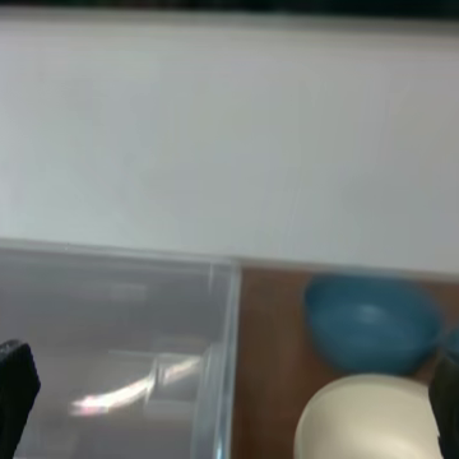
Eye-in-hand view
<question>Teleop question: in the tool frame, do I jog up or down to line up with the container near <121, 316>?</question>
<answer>down</answer>
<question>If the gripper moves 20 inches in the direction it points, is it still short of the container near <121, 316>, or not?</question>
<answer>no</answer>
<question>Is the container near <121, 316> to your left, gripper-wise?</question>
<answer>yes</answer>
